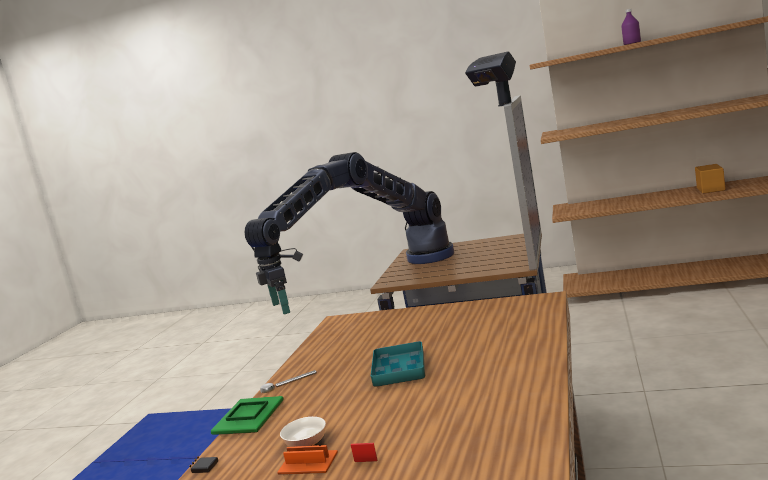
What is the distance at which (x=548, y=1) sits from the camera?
4212 mm

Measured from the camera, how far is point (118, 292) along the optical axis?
20.413 feet

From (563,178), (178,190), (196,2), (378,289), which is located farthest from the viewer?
(178,190)

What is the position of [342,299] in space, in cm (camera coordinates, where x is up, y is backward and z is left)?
(-48.2, -542.9, 33.6)

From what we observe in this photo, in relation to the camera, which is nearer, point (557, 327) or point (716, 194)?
point (557, 327)

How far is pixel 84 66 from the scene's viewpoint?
5.706 m

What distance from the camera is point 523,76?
484.1cm

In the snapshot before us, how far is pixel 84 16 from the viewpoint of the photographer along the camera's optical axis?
558.7 cm

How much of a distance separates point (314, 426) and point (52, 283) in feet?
17.394

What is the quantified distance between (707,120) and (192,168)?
155.66 inches

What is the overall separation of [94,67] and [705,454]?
17.555 ft

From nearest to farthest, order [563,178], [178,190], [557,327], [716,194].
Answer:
[557,327], [716,194], [563,178], [178,190]

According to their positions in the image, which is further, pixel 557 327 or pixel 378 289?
pixel 378 289

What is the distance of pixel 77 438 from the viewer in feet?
12.464

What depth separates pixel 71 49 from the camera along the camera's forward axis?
5696 millimetres

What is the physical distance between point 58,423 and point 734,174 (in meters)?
4.449

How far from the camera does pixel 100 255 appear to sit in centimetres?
616.5

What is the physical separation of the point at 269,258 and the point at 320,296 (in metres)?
3.758

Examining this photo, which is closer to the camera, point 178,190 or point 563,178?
point 563,178

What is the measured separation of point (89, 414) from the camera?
4112mm

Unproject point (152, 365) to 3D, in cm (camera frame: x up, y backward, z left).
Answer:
(-89.4, -477.2, 165.0)

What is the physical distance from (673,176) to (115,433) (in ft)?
12.203

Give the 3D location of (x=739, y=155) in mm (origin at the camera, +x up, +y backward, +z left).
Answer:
(526, -4166, -2212)
